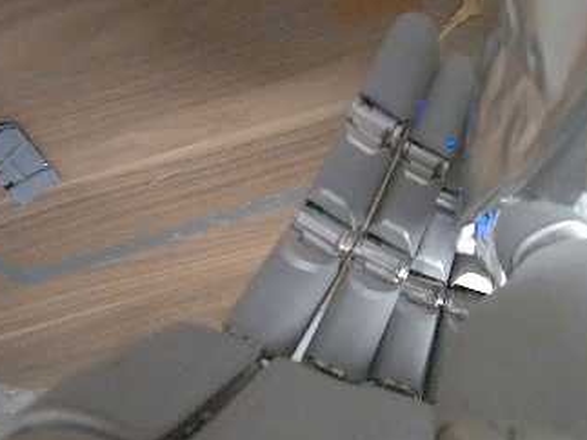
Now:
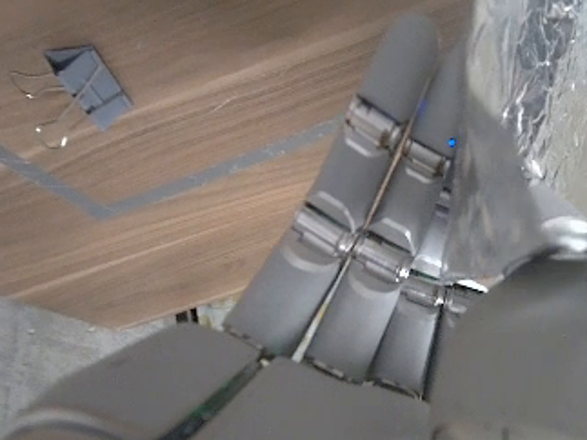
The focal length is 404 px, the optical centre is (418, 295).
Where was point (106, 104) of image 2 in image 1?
[28, 178]
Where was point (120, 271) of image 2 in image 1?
[47, 334]
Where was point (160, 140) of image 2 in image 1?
[93, 210]
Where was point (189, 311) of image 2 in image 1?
hidden
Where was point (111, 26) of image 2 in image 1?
[37, 105]
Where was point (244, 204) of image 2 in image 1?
[187, 269]
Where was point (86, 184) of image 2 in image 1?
[7, 251]
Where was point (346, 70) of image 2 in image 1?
[292, 149]
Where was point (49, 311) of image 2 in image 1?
out of view
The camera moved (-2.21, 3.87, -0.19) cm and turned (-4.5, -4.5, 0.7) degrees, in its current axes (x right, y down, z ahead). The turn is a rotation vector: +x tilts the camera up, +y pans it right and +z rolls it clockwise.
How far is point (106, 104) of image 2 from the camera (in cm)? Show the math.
In image 1: (28, 178)
Lens distortion: small, but non-square pixels can throw off triangulation
Depth by eye ≈ 32.2 cm
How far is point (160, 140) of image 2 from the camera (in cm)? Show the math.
In image 1: (93, 210)
Lens distortion: small, but non-square pixels can throw off triangulation
Depth by eye ≈ 38.3 cm
